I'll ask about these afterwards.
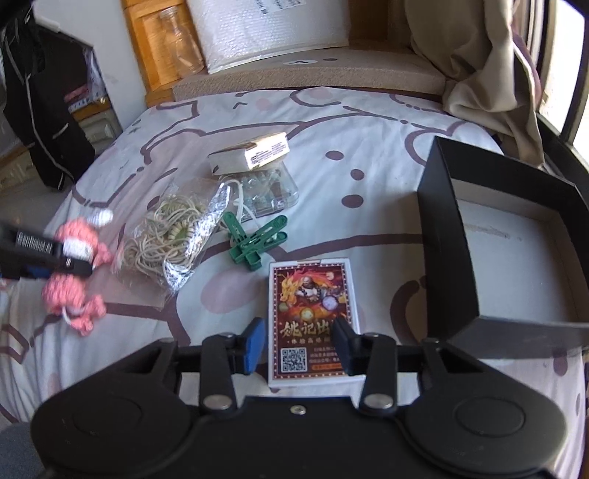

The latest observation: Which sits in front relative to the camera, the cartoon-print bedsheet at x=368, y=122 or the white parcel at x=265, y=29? cartoon-print bedsheet
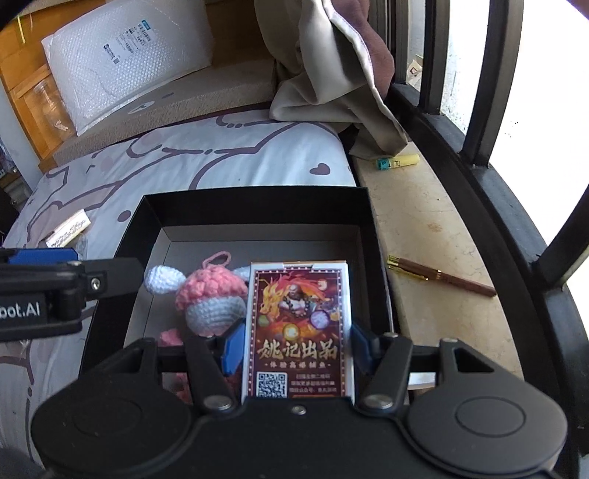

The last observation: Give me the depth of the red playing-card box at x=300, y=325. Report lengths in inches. 5.1
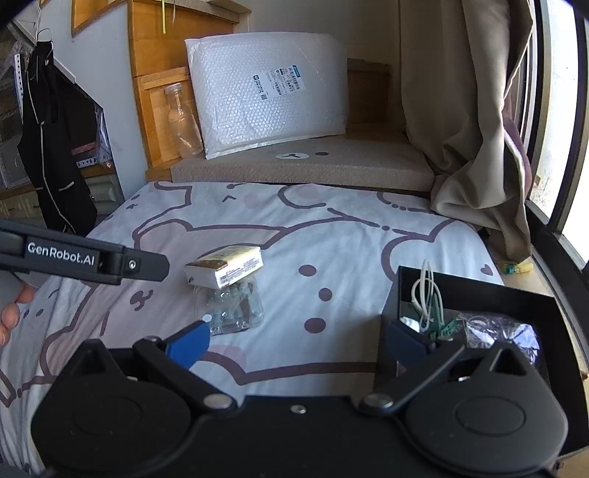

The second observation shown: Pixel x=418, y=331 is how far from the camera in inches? 9.9
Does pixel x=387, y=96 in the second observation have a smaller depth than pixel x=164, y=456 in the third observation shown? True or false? False.
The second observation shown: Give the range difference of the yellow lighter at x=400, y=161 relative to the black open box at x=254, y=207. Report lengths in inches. 7.0
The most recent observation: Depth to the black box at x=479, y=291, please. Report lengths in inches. 8.8
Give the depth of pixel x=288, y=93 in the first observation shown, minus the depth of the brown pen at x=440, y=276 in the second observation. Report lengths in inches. 6.0
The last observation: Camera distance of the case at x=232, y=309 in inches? 10.8
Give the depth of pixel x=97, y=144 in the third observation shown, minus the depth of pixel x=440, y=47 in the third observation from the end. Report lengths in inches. 6.3
